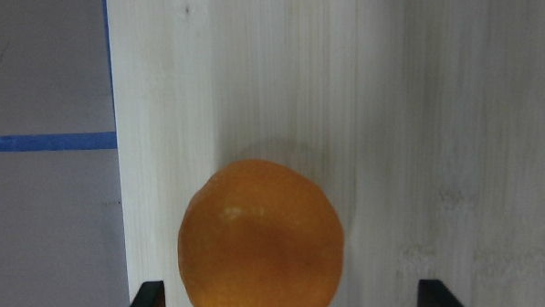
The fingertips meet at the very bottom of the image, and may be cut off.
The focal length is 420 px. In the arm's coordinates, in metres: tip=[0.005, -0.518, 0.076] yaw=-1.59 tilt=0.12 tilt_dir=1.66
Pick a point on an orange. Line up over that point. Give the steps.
Orange: at (262, 235)
Going straight down, the gripper lands at: (288, 291)
Gap right in the picture ≈ -0.009 m
Gap up in the picture ≈ 0.021 m
Picture right, in the arm's axes = (cos(yaw), sin(yaw)) = (cos(-1.59), sin(-1.59)) = (-0.019, -1.000)
Picture up, in the arm's axes = (-sin(yaw), cos(yaw)) = (1.000, -0.019)
Move = gap right × picture right + gap up × picture up = -0.009 × (-0.019, -1.000) + 0.021 × (1.000, -0.019) = (0.021, 0.009) m
Target = tip + move = (0.005, -0.518) + (0.021, 0.009) = (0.026, -0.509) m
Distance to move = √(0.021² + 0.009²) = 0.023 m
Lined up to begin with (within 0.02 m)? 0.023 ≥ 0.02, so no
